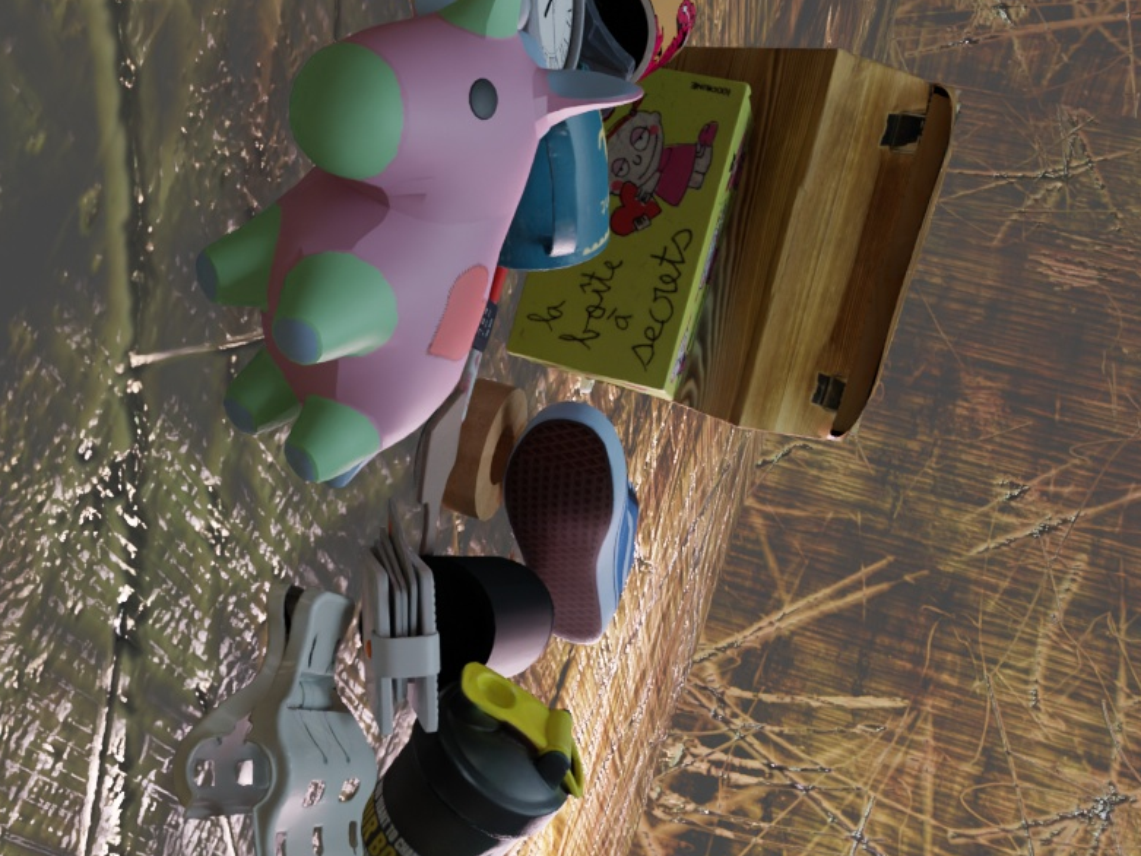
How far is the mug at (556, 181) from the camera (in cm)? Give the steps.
Edges: (558, 122), (558, 269)
Real size across the view ≈ 8.2 cm
Size in pixels = 269 − 122 = 147 px
Focal length ≈ 1340 px
Depth = focal length × real size ÷ size in pixels = 1340 × 8.2 ÷ 147 = 74.7 cm
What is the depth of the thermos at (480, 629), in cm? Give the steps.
Edges: (443, 555), (443, 690)
Real size across the view ≈ 8.9 cm
Size in pixels = 690 − 555 = 135 px
Depth = focal length × real size ÷ size in pixels = 1340 × 8.9 ÷ 135 = 88.3 cm
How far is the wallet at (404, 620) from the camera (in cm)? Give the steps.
Edges: (394, 504), (385, 738)
Real size across the view ≈ 12.8 cm
Size in pixels = √((394 − 385)² + (738 − 504)²) = 234 px
Depth = focal length × real size ÷ size in pixels = 1340 × 12.8 ÷ 234 = 73.3 cm
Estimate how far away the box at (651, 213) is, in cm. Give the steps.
Edges: (674, 70), (589, 376)
Real size across the view ≈ 22.6 cm
Size in pixels = √((674 − 589)² + (376 − 70)²) = 318 px
Depth = focal length × real size ÷ size in pixels = 1340 × 22.6 ÷ 318 = 95.2 cm
